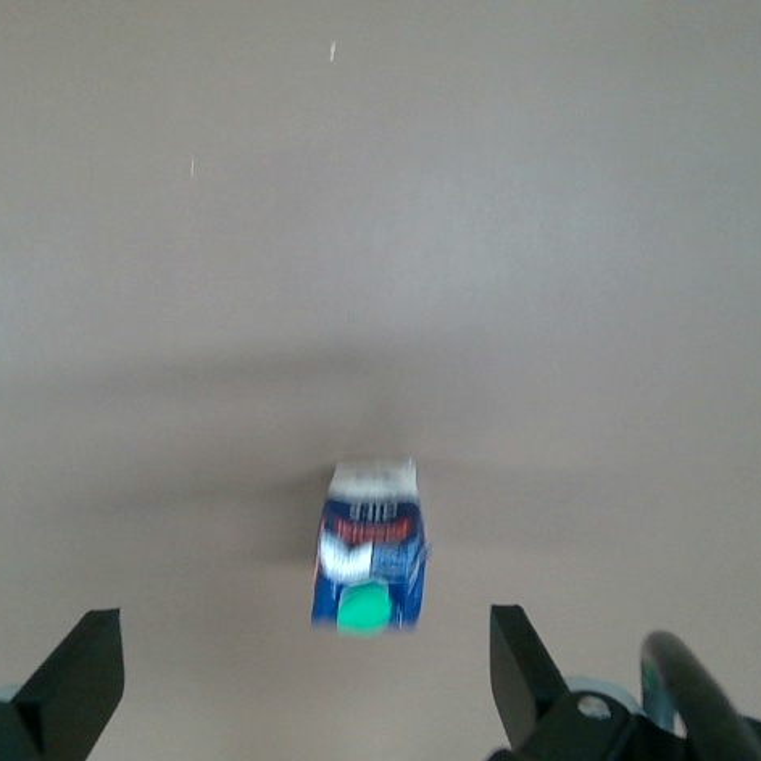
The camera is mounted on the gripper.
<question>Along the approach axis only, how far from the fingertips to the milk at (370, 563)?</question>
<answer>Approx. 0.224 m.</answer>
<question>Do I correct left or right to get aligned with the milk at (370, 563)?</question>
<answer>Right, as far as I can tell.</answer>
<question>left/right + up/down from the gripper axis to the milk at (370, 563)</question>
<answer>Move the gripper 0.027 m to the right and 0.077 m down.</answer>
